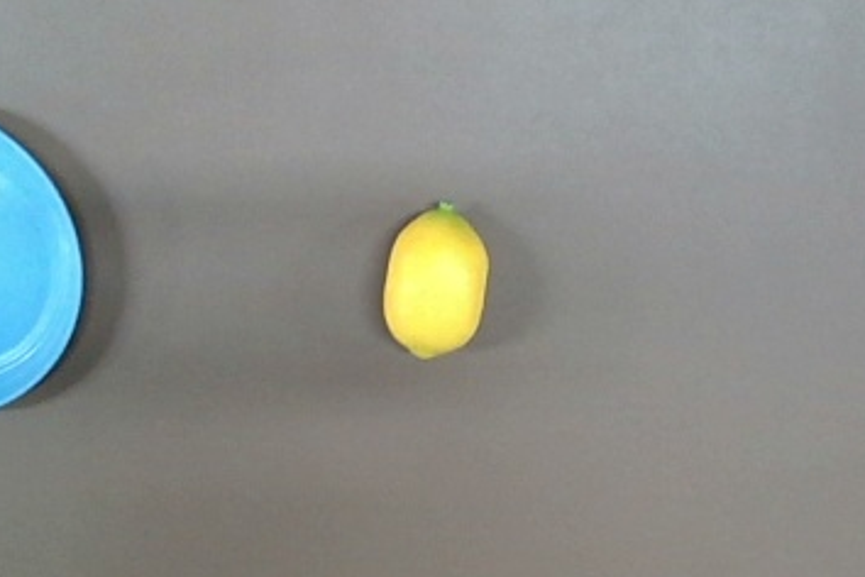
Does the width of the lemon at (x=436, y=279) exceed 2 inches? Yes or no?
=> Yes
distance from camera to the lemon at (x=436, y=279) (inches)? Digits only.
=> 21.2
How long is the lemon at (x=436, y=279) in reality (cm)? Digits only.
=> 9.3
